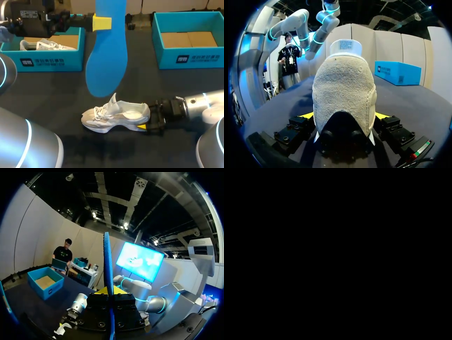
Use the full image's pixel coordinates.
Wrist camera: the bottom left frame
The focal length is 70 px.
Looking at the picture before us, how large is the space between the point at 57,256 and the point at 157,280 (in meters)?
3.14

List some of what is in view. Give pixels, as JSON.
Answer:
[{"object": "insole", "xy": [107, 266]}]

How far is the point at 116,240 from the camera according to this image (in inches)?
89.86

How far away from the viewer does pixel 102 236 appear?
2.48 m

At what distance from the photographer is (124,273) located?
2.08m

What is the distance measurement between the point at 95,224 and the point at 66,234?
4.64m

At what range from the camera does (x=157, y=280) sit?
2.02 metres

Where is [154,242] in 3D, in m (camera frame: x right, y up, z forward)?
(3.615, 1.298, 5.315)

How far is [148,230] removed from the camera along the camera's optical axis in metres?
4.73

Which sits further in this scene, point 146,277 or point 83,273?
point 83,273

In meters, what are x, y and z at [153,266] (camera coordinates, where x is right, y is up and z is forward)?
(0.881, -0.180, 1.370)

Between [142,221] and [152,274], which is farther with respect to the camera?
[142,221]

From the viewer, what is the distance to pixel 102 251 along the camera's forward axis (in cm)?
243.3

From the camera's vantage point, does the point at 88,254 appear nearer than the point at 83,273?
No

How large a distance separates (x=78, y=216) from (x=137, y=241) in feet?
17.17

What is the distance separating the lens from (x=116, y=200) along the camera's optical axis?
3.28 metres

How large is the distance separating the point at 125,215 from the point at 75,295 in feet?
16.17

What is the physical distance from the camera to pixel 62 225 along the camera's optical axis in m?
1.96
